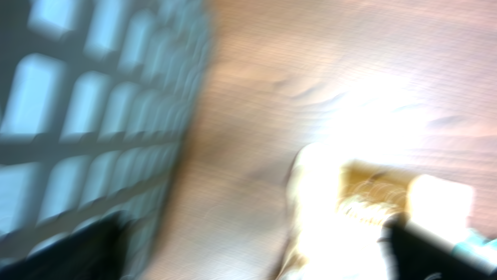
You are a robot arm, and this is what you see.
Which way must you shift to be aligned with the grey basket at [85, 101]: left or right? left
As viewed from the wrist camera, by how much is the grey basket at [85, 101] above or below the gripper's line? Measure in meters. 0.039 metres up
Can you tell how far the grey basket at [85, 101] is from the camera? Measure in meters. around 0.110 metres
